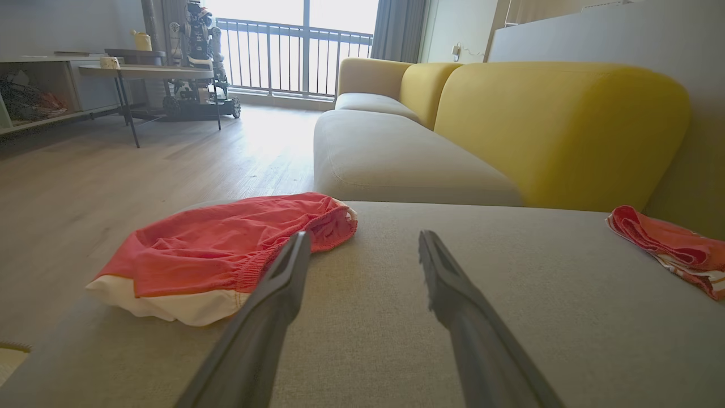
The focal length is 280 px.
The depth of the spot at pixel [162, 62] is 2435 millimeters.
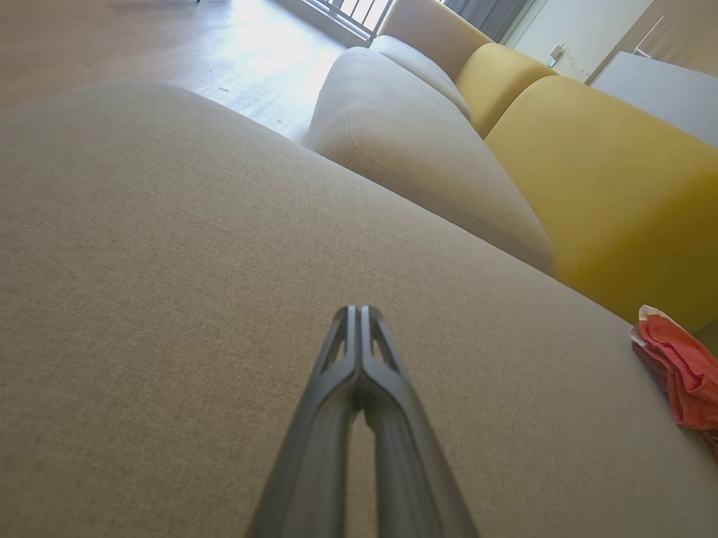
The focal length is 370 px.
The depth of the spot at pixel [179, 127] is 339 millimeters.
